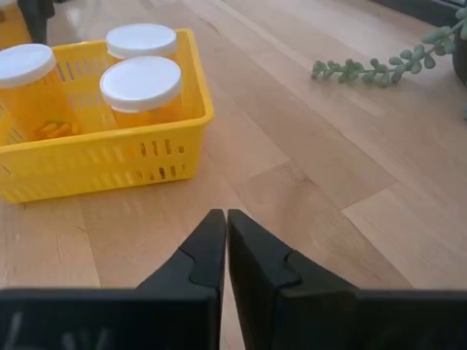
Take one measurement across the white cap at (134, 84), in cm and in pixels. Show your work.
Real size ≈ 4.5 cm
Endpoints: (100, 84), (180, 84)
Size in the image = 180 - 100 = 80 px
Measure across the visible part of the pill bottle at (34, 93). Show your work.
Real size ≈ 4.0 cm
Endpoints: (3, 105), (62, 84)
Size in the image = √((62 - 3)² + (105 - 84)²) = 63 px
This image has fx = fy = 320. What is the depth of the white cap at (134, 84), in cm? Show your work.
Depth = focal length · real size / size in the image = 320 · 4.5 / 80 = 18.0 cm
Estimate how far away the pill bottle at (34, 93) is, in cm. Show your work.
Depth = focal length · real size / size in the image = 320 · 4.0 / 63 = 20.3 cm
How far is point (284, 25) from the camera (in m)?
0.36
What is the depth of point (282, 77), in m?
0.29
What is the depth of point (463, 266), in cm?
16.2
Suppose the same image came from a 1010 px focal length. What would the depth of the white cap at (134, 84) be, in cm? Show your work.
Depth = focal length · real size / size in the image = 1010 · 4.5 / 80 = 56.8 cm
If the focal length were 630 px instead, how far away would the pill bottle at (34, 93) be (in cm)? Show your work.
Depth = focal length · real size / size in the image = 630 · 4.0 / 63 = 40.0 cm
